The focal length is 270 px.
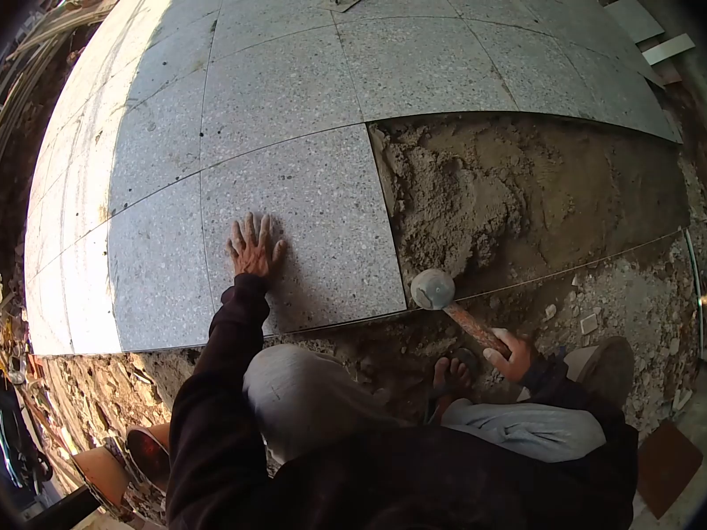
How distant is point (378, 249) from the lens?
0.513 m

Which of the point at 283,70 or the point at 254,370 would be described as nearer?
the point at 254,370

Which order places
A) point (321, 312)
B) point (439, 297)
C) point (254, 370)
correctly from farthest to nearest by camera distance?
point (321, 312), point (439, 297), point (254, 370)

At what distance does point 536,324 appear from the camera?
1.838 feet

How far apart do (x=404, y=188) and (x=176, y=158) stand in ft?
1.890

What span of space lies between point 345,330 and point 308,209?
256 millimetres

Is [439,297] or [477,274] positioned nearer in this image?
[439,297]

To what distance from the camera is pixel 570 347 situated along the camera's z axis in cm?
54.8

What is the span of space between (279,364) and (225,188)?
0.425 m

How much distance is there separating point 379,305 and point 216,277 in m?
0.346

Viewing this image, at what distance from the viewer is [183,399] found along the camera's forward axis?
0.798 feet

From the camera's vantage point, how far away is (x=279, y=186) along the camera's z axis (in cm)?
53.3

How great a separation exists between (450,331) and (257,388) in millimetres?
420

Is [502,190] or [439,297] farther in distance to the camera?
[502,190]

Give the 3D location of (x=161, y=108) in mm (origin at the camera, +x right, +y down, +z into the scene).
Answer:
(-594, -489, 578)

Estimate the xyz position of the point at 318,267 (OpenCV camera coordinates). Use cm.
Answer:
(-6.7, 0.4, 51.8)

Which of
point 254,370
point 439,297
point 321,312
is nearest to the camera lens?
point 254,370

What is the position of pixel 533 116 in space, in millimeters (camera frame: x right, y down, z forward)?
(487, -411, 541)

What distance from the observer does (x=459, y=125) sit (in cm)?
56.1

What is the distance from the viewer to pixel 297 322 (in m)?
0.513

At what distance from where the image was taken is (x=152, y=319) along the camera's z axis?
54.0 centimetres

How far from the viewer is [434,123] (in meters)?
0.555

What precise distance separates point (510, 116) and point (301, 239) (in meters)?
0.602
